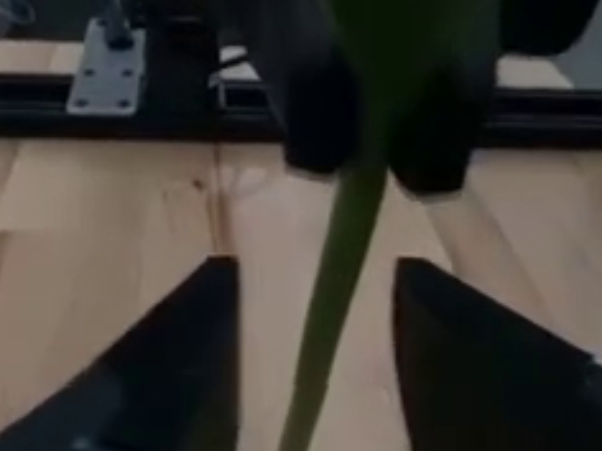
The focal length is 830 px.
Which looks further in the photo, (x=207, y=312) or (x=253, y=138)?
(x=253, y=138)

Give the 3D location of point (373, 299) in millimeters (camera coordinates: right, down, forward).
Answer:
(40, 41, 479)

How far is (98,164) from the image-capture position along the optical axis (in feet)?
1.870

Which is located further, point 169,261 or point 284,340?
point 169,261

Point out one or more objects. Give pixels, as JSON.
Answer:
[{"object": "green tulip stem", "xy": [322, 279]}]

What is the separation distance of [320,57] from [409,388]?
4.5 centimetres

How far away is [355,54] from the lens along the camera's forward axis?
0.073m

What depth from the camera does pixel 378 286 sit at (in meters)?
0.489

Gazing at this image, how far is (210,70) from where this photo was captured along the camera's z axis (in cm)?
60.7

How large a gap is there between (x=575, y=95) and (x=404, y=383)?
2.133 ft

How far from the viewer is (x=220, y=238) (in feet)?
1.689

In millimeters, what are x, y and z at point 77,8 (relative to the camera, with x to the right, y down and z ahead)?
(-785, -760, 2806)

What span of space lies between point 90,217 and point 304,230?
13.6 centimetres

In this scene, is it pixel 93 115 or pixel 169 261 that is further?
pixel 93 115

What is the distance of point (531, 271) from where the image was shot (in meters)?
0.516

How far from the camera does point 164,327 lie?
82 mm

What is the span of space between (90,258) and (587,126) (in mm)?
404

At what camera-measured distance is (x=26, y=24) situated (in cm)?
271.2
